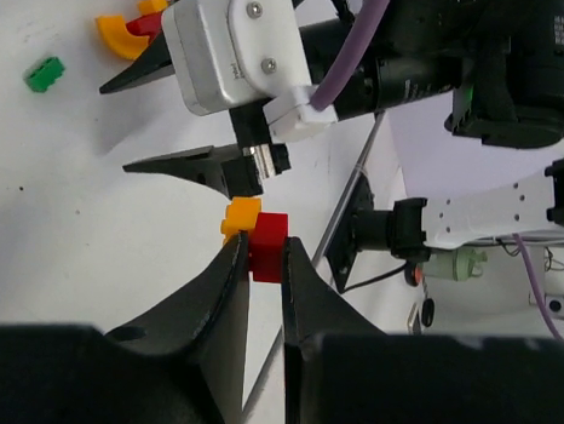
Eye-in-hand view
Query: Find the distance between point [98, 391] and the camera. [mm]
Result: 41 mm
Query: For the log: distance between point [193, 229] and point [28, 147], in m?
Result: 0.163 m
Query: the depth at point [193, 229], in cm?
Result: 41.4 cm
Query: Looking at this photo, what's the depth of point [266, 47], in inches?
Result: 7.0 in
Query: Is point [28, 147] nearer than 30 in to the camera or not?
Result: yes
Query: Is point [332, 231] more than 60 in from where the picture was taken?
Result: no
